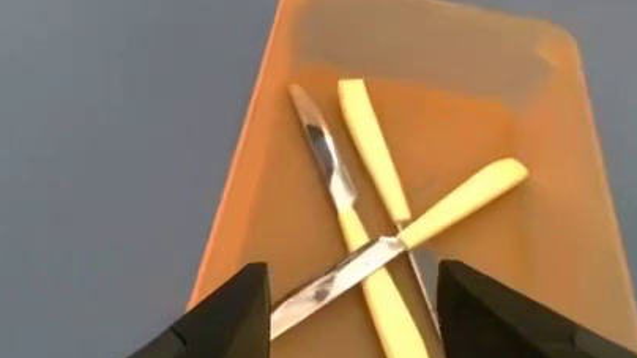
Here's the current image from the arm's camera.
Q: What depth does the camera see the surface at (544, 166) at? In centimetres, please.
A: 31.7
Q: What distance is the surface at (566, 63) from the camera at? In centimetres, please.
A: 32.2
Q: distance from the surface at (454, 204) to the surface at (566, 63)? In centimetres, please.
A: 11.3
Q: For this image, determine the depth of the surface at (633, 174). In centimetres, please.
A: 36.2
